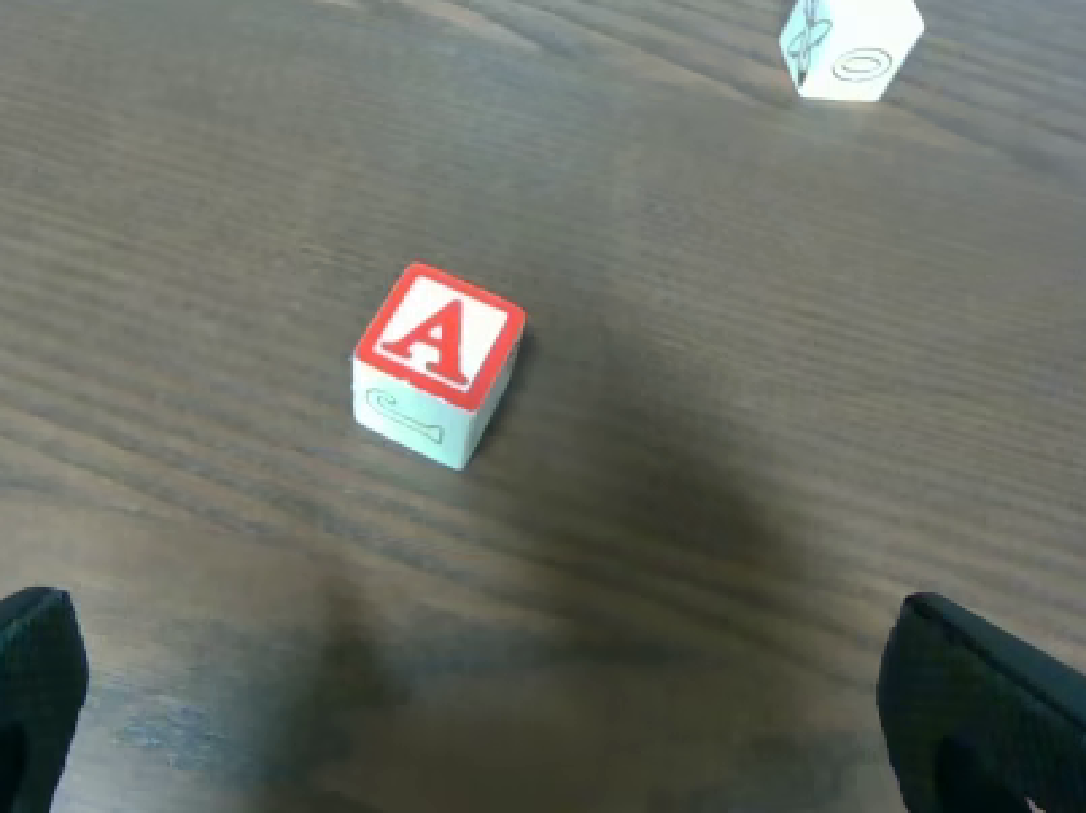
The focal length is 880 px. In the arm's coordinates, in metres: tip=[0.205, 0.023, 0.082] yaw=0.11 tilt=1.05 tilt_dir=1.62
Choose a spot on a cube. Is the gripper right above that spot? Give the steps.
Cube: at (435, 354)
Where the gripper would land: (417, 760)
Error right in the image ≈ -0.002 m
Error up in the image ≈ 0.075 m
Image right, in the arm's axes = (cos(yaw), sin(yaw)) = (cos(0.11), sin(0.11)) = (0.994, 0.110)
Image up, in the arm's axes = (-sin(yaw), cos(yaw)) = (-0.110, 0.994)
Move = error right × image right + error up × image up = -0.002 × (0.994, 0.110) + 0.075 × (-0.110, 0.994) = (-0.010, 0.074) m
New position = tip + move = (0.205, 0.023) + (-0.010, 0.074) = (0.195, 0.097) m
Distance to move = √((-0.010)² + 0.074²) = 0.075 m
Lined up (within 0.02 m)? 0.075 ≥ 0.02, so no
